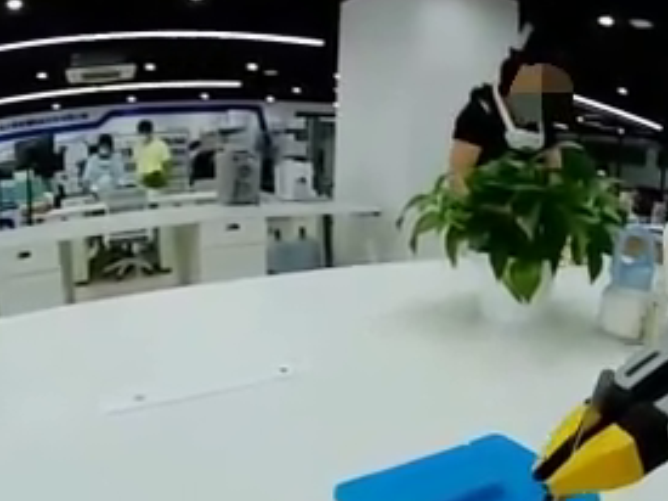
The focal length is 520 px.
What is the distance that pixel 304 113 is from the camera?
6.095m

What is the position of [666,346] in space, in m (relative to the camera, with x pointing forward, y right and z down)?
(0.240, 0.186, 0.047)

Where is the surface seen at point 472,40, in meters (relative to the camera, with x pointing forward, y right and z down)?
(3.203, 0.889, -1.464)

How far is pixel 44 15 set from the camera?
3792mm

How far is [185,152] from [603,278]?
204.94 inches

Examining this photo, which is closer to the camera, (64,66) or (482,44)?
(482,44)

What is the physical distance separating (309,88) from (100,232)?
3736 mm

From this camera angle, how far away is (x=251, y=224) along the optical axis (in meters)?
2.872

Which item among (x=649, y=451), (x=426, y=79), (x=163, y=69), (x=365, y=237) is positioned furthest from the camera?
(x=163, y=69)

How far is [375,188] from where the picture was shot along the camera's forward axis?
3467 millimetres

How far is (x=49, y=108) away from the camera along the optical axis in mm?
5291

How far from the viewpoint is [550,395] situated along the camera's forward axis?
1.950 feet

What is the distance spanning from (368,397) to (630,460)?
1.396 feet

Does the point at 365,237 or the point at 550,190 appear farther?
the point at 365,237

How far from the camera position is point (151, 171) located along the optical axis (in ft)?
17.290

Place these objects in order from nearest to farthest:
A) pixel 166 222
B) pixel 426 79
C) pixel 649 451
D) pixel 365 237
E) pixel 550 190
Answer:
pixel 649 451 → pixel 550 190 → pixel 166 222 → pixel 426 79 → pixel 365 237

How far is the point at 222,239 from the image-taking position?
2.809 m

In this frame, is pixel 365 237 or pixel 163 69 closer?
pixel 365 237

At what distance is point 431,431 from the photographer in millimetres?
515

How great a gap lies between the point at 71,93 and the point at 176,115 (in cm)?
134.7

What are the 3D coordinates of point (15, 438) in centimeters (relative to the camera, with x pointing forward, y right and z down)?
(48.0, -37.4, 19.4)

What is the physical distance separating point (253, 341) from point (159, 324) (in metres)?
0.214

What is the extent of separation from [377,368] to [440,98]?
2.815 m
